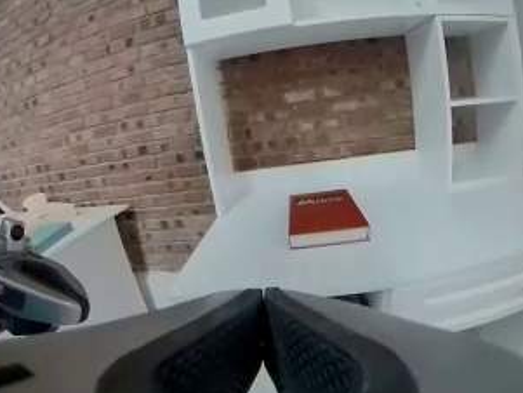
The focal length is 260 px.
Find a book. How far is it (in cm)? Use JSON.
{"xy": [331, 219], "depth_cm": 58.3}
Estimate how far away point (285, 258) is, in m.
0.52
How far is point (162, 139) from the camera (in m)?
1.08
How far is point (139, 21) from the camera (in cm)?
97.6
